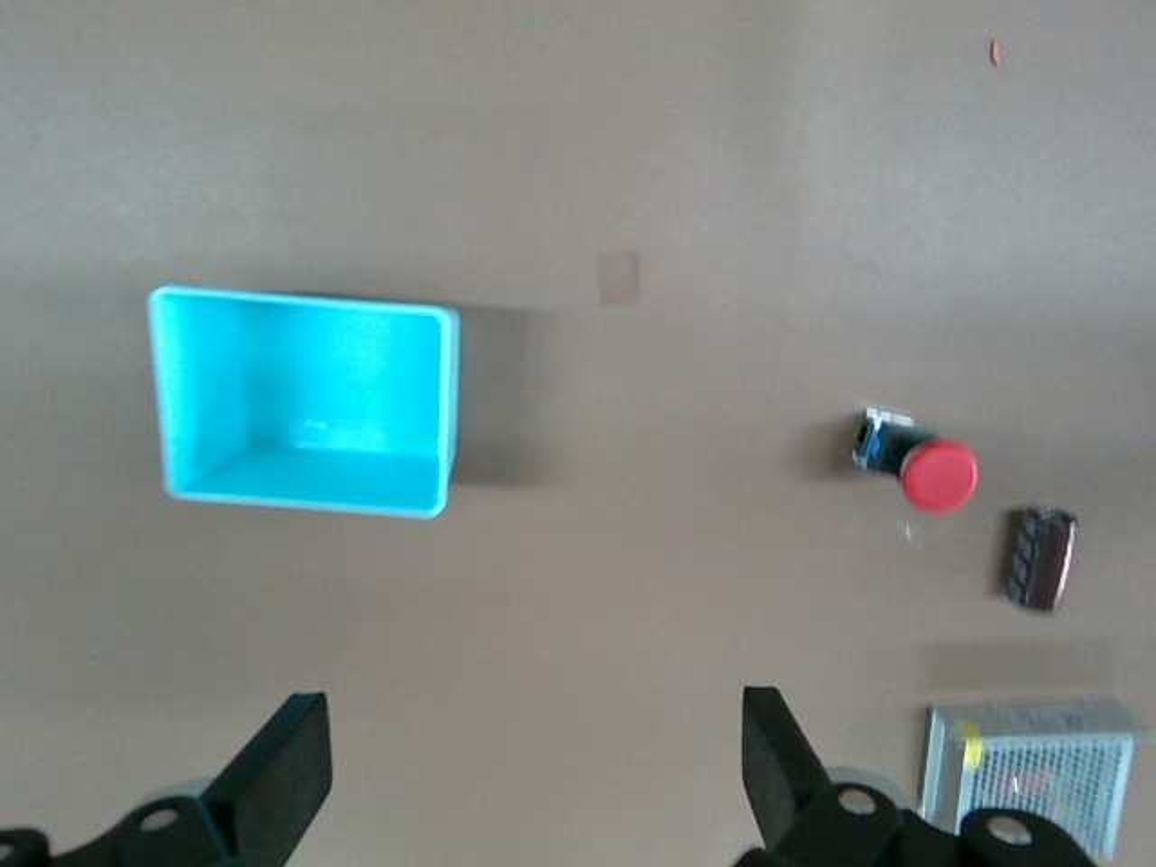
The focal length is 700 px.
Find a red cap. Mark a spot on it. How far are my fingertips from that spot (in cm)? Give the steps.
Where the fingertips would meet: at (539, 706), depth ≈ 16.4 cm
Red cap: at (941, 470), depth ≈ 35.7 cm
Forward = object depth − fingertip depth = 35.7 − 16.4 = 19.3 cm
Right of the fingertips ≈ 19.4 cm
Down from the fingertips ≈ -4.7 cm
Total distance = √(forward² + right² + down²) = √(19.3² + 19.4² + (-4.7)²) = 27.8 cm
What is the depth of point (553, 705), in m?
0.48
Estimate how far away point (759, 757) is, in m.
0.13
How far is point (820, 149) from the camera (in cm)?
38.2
